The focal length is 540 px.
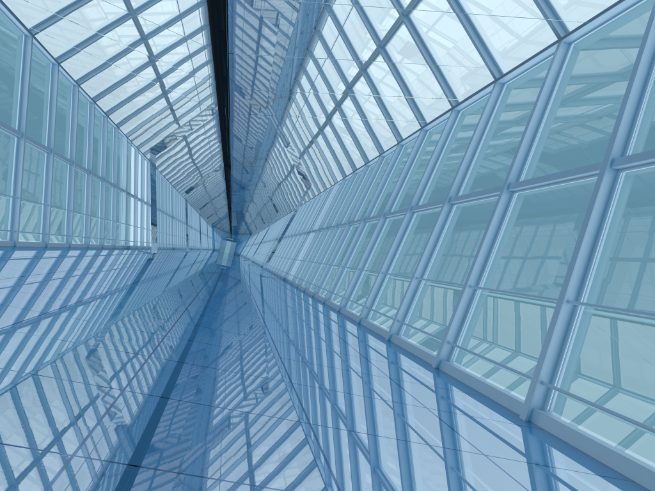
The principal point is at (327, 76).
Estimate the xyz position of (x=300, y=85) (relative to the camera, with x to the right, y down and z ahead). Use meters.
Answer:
(-0.48, 0.16, 9.88)

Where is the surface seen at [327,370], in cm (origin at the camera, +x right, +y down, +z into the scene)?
(0, 250, 461)

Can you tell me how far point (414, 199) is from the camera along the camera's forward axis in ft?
35.2

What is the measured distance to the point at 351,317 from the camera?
10607 mm

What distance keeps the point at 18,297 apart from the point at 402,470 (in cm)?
411

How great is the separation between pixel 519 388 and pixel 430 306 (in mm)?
11242

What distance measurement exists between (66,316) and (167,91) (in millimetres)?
7851

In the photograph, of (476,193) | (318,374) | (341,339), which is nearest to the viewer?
(318,374)

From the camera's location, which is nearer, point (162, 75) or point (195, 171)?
point (162, 75)

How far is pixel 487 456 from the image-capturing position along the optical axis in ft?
9.94

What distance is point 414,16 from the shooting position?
6.96 meters

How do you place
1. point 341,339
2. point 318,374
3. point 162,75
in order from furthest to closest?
1. point 162,75
2. point 341,339
3. point 318,374

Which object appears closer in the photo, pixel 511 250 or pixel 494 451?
pixel 494 451

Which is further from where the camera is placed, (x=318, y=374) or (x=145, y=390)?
(x=318, y=374)

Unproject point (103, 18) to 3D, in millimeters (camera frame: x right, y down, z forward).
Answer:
(-3744, -969, 9044)

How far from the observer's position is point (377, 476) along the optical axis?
236 cm

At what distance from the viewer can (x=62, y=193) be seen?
1099 inches

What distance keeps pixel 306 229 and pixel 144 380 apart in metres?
21.8

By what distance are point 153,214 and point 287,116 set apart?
1476cm

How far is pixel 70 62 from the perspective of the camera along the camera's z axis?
44.4ft

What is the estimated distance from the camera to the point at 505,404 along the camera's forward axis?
4640mm

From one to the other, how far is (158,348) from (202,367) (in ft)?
1.66

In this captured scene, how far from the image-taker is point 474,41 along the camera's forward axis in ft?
25.6
